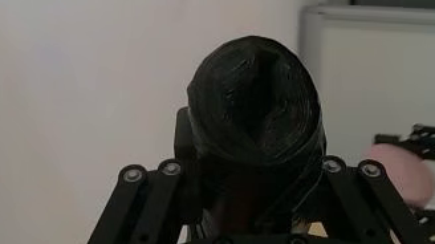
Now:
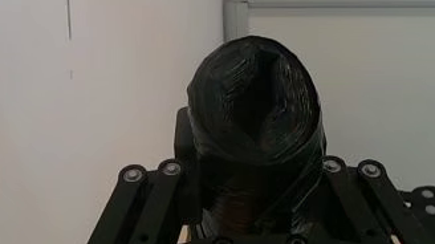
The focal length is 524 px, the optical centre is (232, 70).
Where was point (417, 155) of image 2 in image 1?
out of view
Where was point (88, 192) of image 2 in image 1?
hidden
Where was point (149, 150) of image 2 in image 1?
hidden
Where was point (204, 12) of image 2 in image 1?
[283, 19]
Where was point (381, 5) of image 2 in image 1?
out of view
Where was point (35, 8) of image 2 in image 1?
out of view
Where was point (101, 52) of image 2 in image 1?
[199, 38]
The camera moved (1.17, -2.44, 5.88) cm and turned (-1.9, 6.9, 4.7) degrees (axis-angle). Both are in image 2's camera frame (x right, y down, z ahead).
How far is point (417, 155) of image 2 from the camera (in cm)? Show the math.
Match in image 1: out of view, so can't triangulate
Depth ~ 86.7 cm
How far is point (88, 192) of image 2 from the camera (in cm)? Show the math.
Match in image 1: hidden, so can't triangulate
Depth ~ 38.8 cm
